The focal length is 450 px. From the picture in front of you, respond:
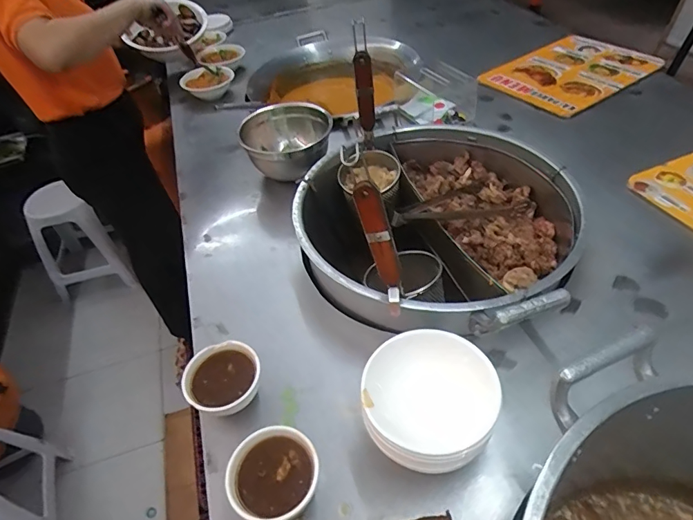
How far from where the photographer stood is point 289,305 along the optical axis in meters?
0.734

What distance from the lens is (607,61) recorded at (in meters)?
1.194

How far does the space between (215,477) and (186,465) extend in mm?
1140

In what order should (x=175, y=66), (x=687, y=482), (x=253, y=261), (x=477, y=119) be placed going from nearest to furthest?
(x=687, y=482), (x=253, y=261), (x=477, y=119), (x=175, y=66)

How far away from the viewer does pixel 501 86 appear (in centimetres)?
113.7

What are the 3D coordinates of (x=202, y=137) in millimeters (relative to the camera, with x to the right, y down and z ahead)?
(-332, -280, 1034)

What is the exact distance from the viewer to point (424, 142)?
91.6 centimetres

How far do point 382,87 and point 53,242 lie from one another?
1.466 meters

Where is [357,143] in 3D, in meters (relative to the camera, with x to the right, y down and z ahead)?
(0.022, -0.233, 0.901)

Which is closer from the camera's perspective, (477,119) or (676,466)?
(676,466)

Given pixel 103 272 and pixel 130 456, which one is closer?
pixel 130 456

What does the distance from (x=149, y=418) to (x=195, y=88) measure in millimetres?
1141

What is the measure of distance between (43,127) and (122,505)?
1.218 meters

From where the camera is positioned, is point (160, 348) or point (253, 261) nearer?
point (253, 261)

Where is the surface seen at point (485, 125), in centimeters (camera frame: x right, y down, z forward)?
(31.3, -30.2, 101.3)

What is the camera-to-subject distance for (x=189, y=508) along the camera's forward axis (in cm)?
144.9

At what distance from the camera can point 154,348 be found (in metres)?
1.758

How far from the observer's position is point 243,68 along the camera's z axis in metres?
1.317

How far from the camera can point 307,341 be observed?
2.225 ft

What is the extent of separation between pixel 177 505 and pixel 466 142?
1392 mm

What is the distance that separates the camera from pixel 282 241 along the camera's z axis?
80.2cm

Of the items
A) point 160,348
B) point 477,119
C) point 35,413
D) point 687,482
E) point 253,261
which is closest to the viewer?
point 687,482

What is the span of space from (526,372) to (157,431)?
4.654 ft
